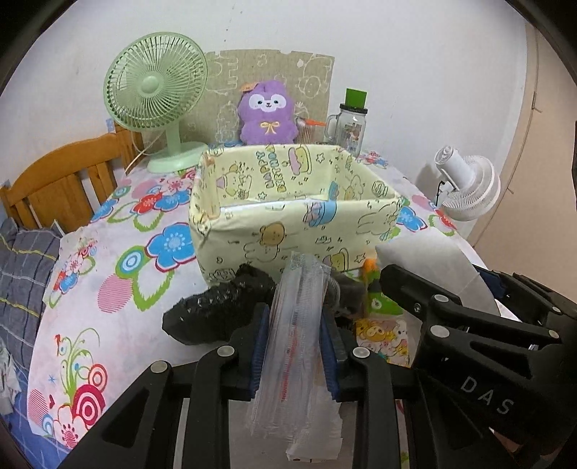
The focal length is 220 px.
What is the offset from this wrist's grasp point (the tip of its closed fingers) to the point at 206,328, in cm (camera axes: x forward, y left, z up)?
(3.1, 6.7, -2.6)

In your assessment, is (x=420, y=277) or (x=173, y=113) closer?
(x=420, y=277)

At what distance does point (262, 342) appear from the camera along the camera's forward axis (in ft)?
0.291

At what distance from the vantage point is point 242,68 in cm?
43.0

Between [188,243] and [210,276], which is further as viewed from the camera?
[188,243]

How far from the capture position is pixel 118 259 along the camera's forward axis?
0.238 metres

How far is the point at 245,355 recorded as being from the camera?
75mm

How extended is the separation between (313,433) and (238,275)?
14.0 cm

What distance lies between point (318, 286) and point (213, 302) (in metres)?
0.088

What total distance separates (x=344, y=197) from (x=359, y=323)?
0.174 m

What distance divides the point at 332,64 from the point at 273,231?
605mm

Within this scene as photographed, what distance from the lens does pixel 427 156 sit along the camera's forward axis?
2.336 ft

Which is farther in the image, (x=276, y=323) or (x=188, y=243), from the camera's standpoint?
(x=188, y=243)

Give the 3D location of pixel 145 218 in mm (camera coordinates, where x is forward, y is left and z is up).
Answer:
(304, 238, 56)

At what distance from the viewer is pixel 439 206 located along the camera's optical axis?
690 millimetres

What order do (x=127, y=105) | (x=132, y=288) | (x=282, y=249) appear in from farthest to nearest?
(x=127, y=105), (x=132, y=288), (x=282, y=249)

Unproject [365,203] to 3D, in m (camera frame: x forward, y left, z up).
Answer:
(0.182, -0.064, 0.042)

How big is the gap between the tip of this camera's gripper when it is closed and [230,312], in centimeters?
6.0

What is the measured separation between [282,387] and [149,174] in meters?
0.530

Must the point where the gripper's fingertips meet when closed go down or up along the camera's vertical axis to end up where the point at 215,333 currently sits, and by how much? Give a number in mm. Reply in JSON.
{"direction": "down", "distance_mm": 32}

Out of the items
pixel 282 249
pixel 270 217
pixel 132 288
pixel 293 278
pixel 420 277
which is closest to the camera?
pixel 420 277

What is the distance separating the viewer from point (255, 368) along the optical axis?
71mm

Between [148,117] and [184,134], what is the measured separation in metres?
0.244

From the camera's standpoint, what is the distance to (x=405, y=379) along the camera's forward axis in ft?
0.203

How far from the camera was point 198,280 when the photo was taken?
230 mm

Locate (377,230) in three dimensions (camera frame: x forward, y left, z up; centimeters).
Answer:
(21.2, -8.8, 2.2)

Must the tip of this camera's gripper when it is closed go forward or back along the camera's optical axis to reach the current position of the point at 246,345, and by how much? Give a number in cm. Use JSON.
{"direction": "back", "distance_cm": 4.9}
